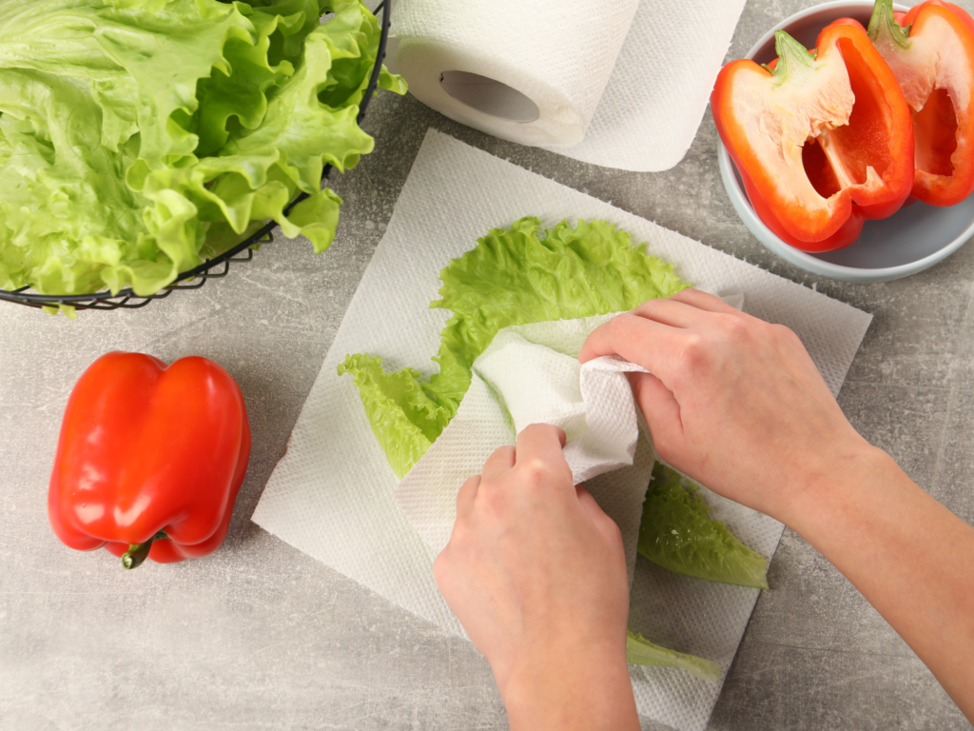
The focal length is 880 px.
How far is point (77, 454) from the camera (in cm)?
39.6
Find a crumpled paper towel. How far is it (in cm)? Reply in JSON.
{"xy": [537, 399], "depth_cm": 36.6}
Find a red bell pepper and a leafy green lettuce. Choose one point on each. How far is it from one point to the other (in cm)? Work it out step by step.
Red bell pepper: pixel (817, 136), depth: about 36.8 cm
Leafy green lettuce: pixel (498, 303), depth: about 41.2 cm
Offset across the image: about 14.9 cm
Depth offset = 41.2 - 36.8 = 4.4 cm
Distance = sqrt(offset across the image^2 + depth offset^2) = sqrt(14.9^2 + 4.4^2) = 15.5 cm
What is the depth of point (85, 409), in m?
0.402
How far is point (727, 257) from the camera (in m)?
0.418
